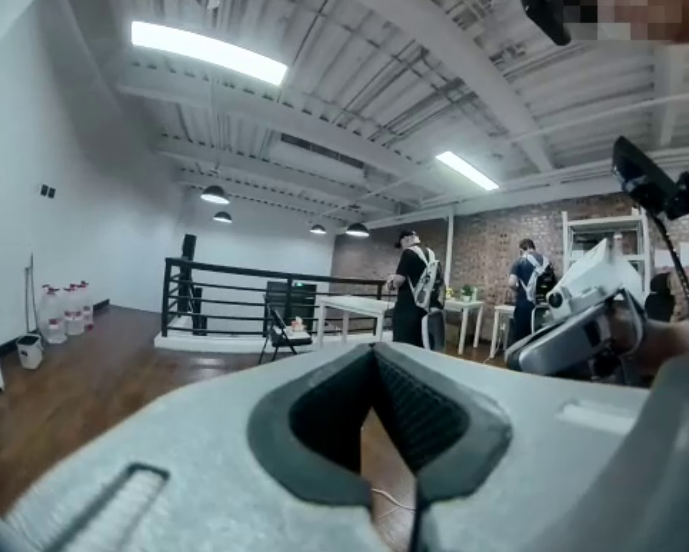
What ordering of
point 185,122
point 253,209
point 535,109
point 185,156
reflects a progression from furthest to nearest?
point 253,209, point 185,156, point 185,122, point 535,109

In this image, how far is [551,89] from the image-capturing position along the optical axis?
0.988m

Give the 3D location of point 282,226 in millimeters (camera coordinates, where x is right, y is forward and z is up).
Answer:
(-1516, 5052, 1157)

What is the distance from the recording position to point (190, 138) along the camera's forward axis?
9.585 ft

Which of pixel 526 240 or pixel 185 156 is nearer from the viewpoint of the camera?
pixel 526 240

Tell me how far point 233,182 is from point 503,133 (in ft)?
18.000

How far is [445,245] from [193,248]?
442.3 cm

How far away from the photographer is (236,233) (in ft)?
16.263

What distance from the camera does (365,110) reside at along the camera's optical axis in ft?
6.701

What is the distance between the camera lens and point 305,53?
130.8 cm

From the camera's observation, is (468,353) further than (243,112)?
Yes

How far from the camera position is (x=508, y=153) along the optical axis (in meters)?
2.203

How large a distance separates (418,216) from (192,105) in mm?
4337

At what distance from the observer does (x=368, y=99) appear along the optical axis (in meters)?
1.837

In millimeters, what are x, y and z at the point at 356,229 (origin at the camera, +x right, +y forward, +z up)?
(239, 4314, 947)

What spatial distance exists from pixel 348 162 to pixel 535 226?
10.157 feet

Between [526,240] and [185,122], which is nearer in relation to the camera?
[526,240]

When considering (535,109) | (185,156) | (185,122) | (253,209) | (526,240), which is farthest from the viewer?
(253,209)

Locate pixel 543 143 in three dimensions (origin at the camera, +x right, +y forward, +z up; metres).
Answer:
(2.427, 1.650, 1.548)

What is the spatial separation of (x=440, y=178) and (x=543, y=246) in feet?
6.775

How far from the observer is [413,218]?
14.661 feet

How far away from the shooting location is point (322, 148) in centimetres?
272.6

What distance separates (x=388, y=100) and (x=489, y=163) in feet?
6.494
